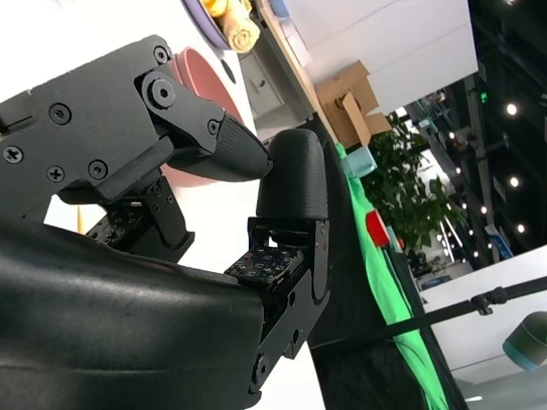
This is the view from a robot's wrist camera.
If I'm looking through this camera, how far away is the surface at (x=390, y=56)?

230.4 cm

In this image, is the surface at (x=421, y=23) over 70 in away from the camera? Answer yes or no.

yes

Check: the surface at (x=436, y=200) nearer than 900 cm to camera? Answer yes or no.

yes

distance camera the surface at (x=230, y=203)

54.0 cm

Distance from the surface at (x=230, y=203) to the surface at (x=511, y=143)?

512.9 cm

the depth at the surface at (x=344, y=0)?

206.2 cm

